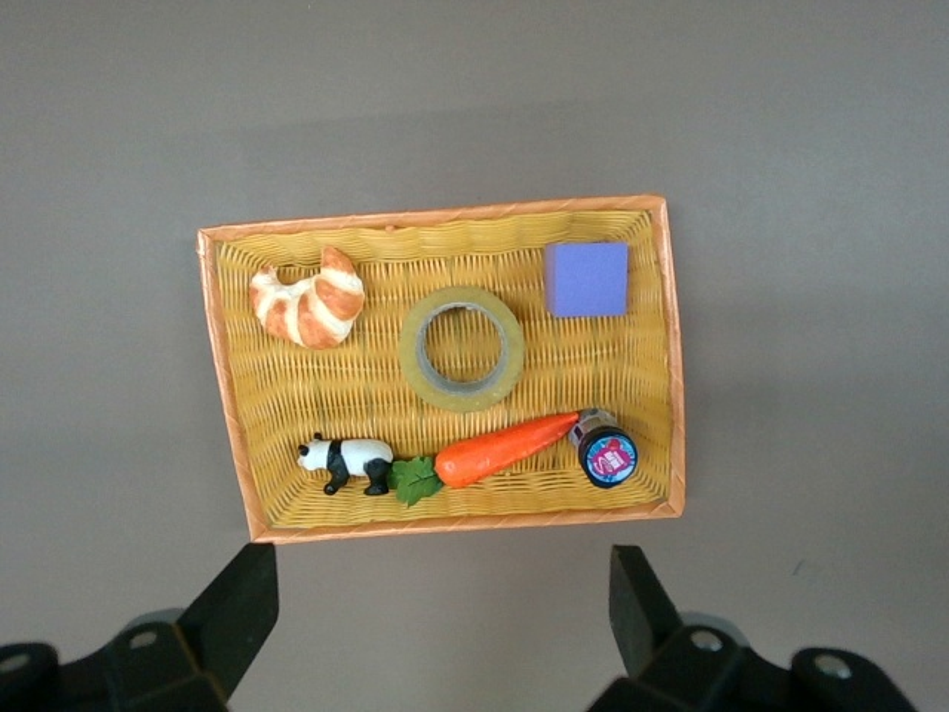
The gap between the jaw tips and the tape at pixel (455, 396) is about 347 millimetres.
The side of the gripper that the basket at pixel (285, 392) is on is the left.
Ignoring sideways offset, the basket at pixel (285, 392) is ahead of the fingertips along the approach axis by 391 millimetres.
